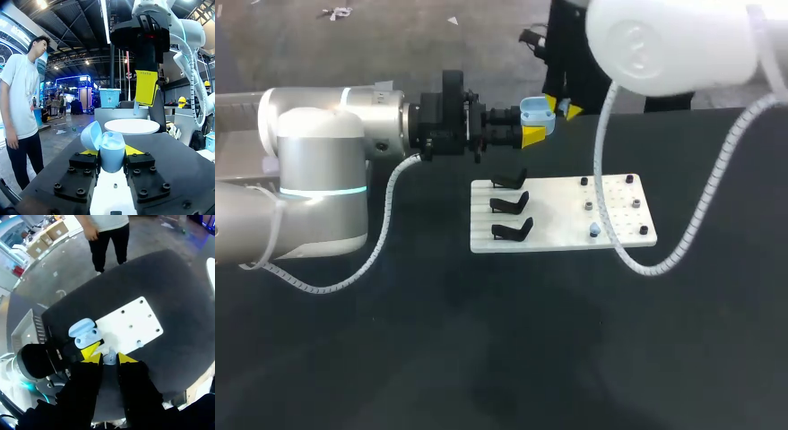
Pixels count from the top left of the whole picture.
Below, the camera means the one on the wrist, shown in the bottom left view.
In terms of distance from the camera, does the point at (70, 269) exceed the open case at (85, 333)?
yes
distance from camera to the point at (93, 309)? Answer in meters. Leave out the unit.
0.37
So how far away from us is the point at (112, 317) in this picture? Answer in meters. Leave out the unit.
0.35
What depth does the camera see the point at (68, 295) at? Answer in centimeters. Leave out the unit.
41
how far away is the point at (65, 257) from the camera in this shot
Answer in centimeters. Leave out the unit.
147
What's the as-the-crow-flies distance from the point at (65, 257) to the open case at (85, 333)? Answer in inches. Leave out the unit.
81
